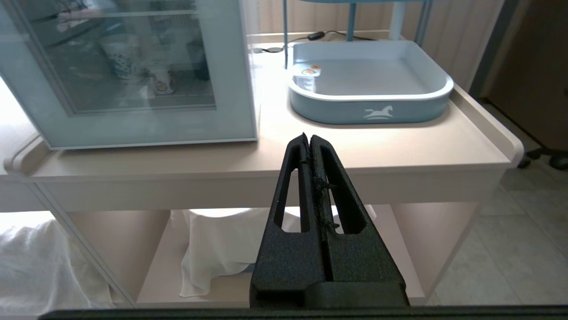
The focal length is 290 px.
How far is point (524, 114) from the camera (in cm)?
199.6
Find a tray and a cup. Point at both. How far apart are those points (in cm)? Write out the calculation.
Tray: pixel (373, 81), depth ≈ 71.7 cm
Cup: pixel (119, 45), depth ≈ 41.5 cm
Gap in the image plane ≈ 46.1 cm
Depth gap = 71.7 − 41.5 = 30.2 cm
Straight-line distance = √(gap in the image plane² + depth gap²) = √(46.1² + 30.2²) = 55.1 cm
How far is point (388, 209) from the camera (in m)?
1.024
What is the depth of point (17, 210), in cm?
55.2
